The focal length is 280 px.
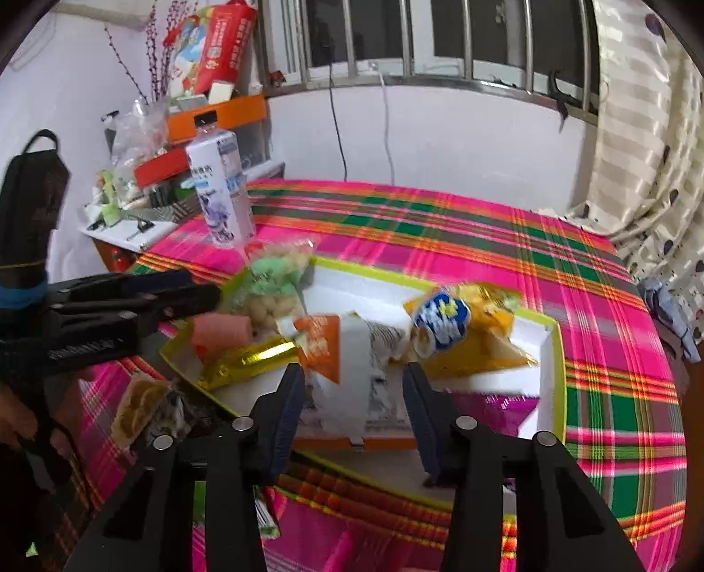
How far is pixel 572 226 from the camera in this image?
0.37 meters

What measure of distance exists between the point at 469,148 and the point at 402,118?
0.17 meters

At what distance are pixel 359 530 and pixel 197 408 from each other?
124 millimetres

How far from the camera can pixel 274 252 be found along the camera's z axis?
0.739 ft

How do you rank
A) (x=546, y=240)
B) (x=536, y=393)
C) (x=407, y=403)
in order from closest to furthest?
(x=407, y=403) → (x=536, y=393) → (x=546, y=240)

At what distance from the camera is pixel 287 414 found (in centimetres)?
8.5

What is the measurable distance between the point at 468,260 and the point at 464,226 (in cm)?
8.7

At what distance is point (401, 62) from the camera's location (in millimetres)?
509

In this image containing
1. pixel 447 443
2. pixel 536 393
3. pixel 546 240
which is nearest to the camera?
pixel 447 443

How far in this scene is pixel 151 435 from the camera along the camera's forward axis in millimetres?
131

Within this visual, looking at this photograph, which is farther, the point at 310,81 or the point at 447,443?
the point at 310,81

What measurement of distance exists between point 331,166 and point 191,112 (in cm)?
42.5

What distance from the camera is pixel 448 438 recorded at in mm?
70

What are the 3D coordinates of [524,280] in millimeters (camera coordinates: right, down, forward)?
(192, -8, 267)

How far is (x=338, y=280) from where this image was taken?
0.25m

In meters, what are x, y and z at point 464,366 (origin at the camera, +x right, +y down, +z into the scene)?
(0.064, 0.045, 0.143)

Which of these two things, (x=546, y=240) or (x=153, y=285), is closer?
(x=153, y=285)

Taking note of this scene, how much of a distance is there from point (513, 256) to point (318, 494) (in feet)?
1.07

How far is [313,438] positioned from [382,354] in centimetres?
6.6

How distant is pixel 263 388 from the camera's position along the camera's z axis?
186 mm

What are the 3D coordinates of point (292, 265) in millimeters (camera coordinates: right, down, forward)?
(-49, -17, 225)

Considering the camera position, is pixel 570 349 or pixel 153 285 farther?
pixel 570 349

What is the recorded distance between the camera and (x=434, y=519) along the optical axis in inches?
4.38
